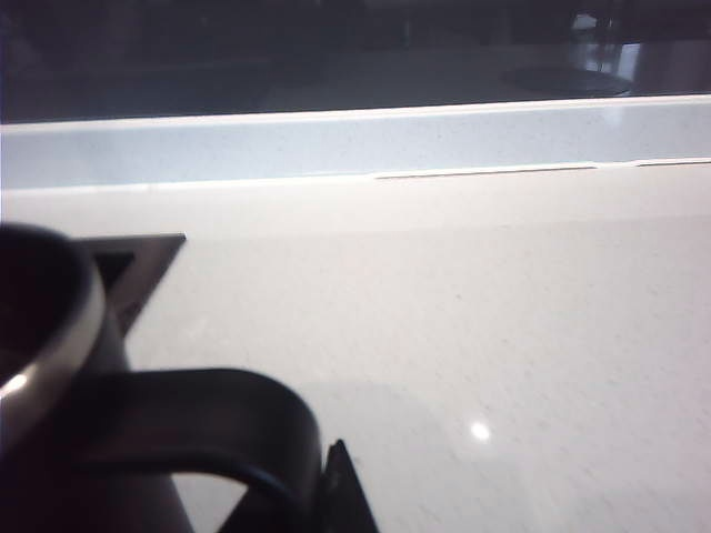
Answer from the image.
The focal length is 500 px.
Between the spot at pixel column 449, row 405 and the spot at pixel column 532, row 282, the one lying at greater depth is the spot at pixel column 532, row 282.
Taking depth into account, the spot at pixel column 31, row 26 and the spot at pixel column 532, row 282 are 425 mm apart.
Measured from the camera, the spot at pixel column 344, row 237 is 346 mm away.
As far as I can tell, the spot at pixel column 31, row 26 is 399 mm from the camera.
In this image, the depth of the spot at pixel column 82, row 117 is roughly 436 mm.
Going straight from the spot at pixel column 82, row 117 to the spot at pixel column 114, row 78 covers 46 mm.
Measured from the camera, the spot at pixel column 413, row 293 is 281 mm away.
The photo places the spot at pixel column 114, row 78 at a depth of 422 mm.
